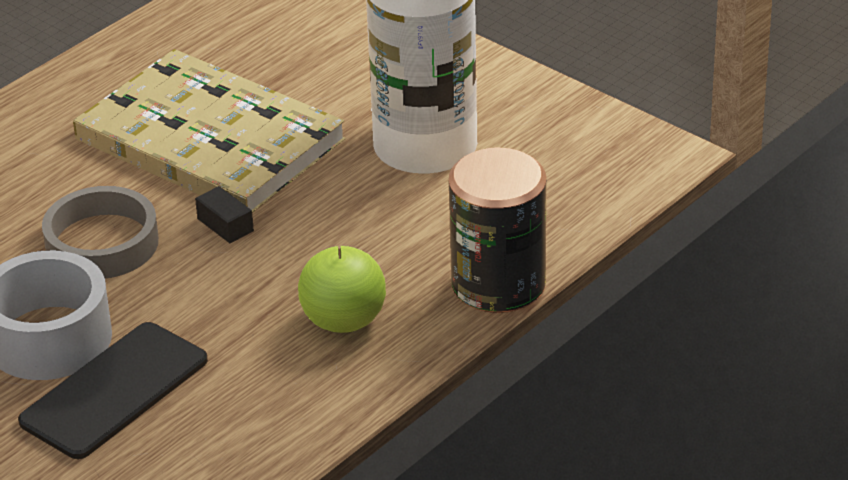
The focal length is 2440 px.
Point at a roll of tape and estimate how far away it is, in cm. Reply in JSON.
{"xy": [60, 336], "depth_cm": 181.8}
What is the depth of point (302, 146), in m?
2.032
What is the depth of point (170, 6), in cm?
224.1
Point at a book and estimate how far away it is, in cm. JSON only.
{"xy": [209, 129], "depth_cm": 205.5}
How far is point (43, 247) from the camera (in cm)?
196.7
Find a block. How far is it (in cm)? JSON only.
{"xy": [224, 214], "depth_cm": 195.5}
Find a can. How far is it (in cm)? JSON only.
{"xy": [497, 229], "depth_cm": 183.1}
